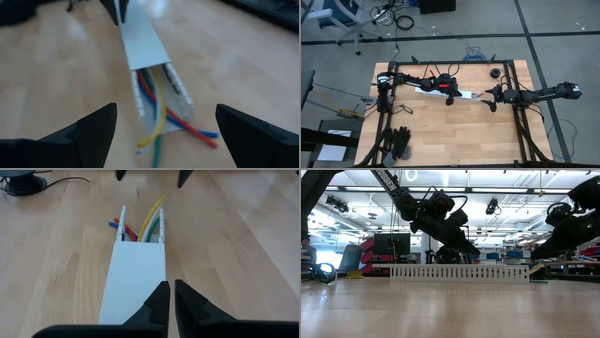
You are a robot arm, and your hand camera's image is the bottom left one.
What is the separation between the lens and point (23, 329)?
0.155 metres

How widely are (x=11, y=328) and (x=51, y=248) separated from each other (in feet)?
0.323

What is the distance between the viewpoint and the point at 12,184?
0.936 ft

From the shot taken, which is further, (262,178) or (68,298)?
(262,178)

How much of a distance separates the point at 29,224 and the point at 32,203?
50 millimetres

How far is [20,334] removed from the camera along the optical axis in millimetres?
152

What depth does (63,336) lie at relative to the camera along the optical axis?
0.035m

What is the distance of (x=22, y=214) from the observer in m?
0.257

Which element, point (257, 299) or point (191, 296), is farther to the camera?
point (257, 299)

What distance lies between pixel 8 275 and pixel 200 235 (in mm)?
245

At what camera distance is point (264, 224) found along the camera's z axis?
0.909 feet

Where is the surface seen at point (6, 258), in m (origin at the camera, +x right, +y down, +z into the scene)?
(-0.169, 0.005, 0.207)

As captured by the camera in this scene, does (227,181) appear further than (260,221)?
Yes

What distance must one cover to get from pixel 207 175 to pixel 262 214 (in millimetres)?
142

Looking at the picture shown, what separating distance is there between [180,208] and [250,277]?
0.153 meters

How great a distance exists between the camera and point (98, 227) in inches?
9.80

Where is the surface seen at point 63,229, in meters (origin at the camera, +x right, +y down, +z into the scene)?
(-0.120, -0.034, 0.243)

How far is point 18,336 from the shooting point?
0.494 feet

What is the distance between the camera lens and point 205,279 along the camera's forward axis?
0.668 ft

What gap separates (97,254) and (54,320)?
8.8cm

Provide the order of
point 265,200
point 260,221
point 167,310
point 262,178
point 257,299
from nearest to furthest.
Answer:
point 167,310 < point 257,299 < point 260,221 < point 265,200 < point 262,178

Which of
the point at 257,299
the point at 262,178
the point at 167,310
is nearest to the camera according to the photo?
the point at 167,310

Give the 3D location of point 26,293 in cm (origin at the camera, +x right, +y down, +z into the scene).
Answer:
(-12.7, 4.1, 17.8)
